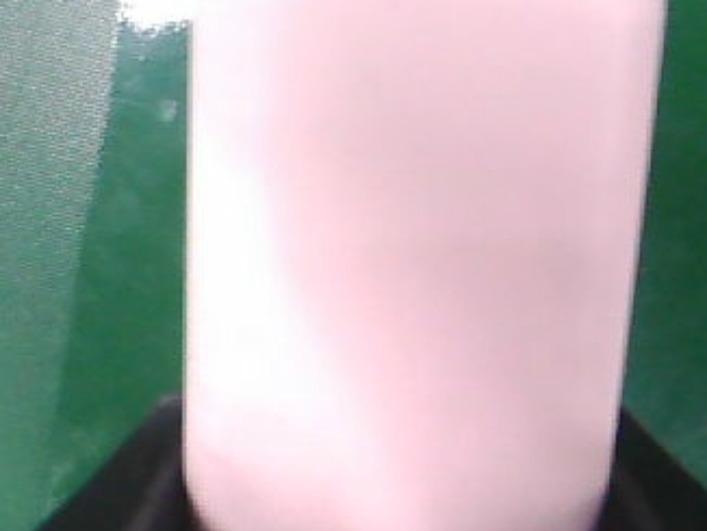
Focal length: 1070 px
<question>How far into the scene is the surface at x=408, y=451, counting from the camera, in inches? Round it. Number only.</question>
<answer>4</answer>
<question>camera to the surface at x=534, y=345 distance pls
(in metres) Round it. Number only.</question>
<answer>0.09</answer>
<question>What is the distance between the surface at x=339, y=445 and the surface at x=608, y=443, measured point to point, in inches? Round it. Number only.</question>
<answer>1</answer>
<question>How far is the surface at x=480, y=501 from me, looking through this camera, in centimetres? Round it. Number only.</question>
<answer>10</answer>
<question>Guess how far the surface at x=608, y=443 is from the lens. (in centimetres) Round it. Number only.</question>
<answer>10</answer>
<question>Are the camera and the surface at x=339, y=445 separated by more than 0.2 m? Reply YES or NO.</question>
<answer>NO</answer>
